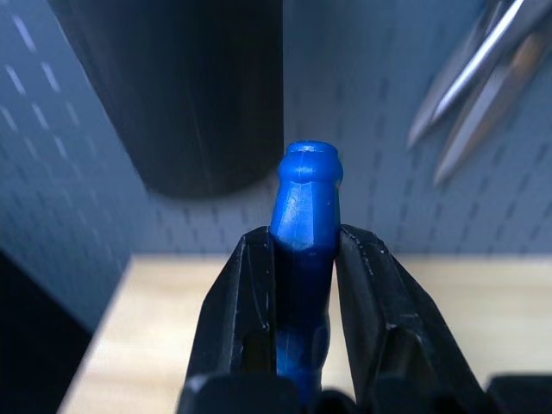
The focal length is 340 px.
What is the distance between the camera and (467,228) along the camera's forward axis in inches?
9.96

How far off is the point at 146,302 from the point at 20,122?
0.558ft

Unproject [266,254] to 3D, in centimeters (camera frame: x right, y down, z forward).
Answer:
(-0.2, 1.1, 8.5)

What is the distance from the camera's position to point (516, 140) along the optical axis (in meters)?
0.20

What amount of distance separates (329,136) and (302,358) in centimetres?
14.4

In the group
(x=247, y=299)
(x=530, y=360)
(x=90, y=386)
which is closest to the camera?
(x=247, y=299)

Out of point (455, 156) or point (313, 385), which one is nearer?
point (313, 385)

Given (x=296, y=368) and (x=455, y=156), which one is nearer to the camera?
(x=296, y=368)

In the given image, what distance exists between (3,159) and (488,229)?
1.226ft

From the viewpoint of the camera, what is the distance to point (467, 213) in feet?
0.80

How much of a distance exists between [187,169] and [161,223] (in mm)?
189

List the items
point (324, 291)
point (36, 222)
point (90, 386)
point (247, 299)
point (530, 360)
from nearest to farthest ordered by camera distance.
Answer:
point (247, 299)
point (324, 291)
point (530, 360)
point (90, 386)
point (36, 222)

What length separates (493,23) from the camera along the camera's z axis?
0.470 ft

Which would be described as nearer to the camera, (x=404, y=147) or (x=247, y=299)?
(x=247, y=299)

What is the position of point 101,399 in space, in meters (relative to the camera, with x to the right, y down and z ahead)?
(-0.128, 0.140, 0.246)

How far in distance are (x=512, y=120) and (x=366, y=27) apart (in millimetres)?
100

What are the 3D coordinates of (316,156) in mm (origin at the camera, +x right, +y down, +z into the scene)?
(12, -15, 97)

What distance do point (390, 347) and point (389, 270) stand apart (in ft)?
0.06

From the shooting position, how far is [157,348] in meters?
0.27

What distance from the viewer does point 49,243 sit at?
0.34m

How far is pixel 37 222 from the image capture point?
1.044 feet

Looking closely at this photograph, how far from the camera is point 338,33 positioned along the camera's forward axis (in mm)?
167

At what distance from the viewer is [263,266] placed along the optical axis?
0.262 feet
